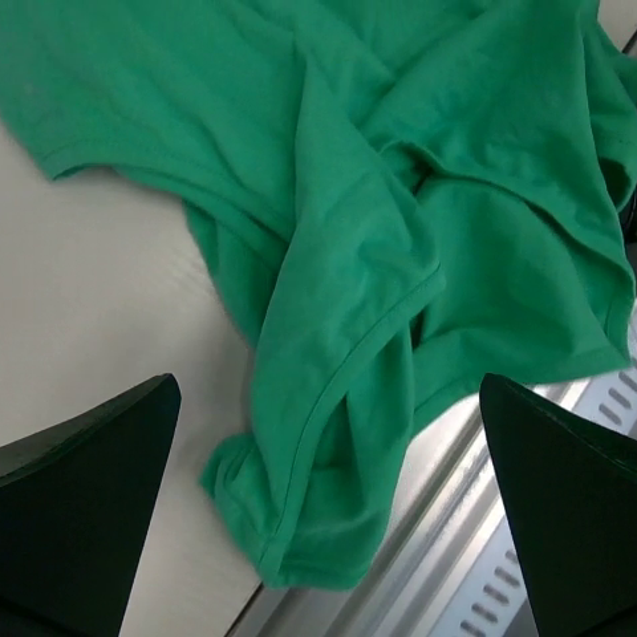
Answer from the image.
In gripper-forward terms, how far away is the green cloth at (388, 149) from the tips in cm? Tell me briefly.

13.3 centimetres ahead.

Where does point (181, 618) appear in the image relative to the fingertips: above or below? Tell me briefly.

Point (181, 618) appears below the fingertips in the image.

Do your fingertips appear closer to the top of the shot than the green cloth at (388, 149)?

No.

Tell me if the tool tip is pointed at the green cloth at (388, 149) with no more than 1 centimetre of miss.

No.

